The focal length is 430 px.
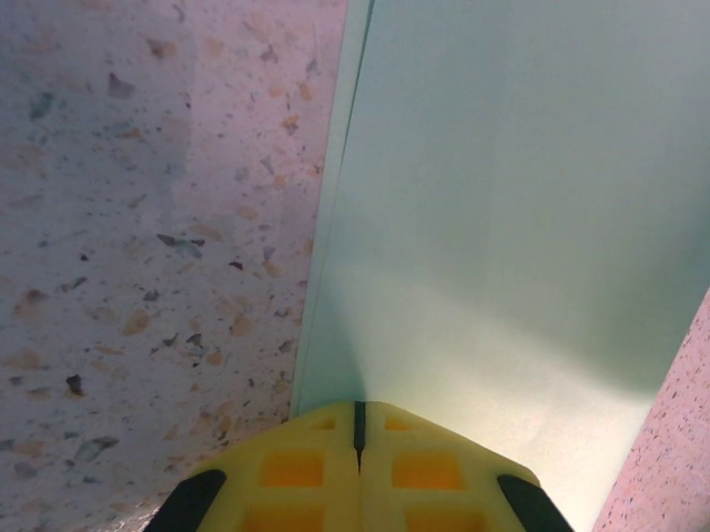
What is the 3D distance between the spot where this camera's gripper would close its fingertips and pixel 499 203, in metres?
0.06

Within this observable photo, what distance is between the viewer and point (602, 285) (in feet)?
0.43

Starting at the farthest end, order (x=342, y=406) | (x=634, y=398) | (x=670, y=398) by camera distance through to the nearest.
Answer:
(x=670, y=398)
(x=634, y=398)
(x=342, y=406)

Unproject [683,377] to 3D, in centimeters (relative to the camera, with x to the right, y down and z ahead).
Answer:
(14.8, 5.0, 19.2)

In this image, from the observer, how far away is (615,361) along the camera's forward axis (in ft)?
0.50

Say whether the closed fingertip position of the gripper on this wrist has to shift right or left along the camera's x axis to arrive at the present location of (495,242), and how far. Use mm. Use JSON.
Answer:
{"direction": "right", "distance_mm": 31}

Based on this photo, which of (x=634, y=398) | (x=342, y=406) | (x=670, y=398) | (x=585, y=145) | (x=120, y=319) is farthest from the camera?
(x=670, y=398)

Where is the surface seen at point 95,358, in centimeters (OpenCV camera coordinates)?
(-3.9, 1.4, 6.4)

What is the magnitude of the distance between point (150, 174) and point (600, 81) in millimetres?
100

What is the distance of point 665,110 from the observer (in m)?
0.12

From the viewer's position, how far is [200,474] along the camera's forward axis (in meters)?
0.06

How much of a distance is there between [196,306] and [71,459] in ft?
0.10

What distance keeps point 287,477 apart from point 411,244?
4.8 centimetres

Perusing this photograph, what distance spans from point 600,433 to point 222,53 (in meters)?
0.18

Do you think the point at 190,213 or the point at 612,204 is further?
the point at 612,204

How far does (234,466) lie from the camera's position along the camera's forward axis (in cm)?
6.3

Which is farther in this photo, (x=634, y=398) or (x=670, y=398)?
(x=670, y=398)

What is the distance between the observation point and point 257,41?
6.2cm

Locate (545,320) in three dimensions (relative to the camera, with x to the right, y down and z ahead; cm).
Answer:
(5.3, 1.6, 12.1)

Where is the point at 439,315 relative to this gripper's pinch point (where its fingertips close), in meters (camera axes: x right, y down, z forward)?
(0.018, -0.023, 0.005)

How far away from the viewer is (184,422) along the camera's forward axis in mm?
75

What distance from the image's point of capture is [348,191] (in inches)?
3.03

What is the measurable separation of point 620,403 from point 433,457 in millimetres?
135

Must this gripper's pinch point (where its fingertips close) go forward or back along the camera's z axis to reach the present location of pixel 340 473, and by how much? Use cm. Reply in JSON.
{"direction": "back", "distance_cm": 3.2}

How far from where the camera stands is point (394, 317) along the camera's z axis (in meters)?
0.09

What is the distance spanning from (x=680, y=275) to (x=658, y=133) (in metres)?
0.07

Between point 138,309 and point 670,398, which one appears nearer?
point 138,309
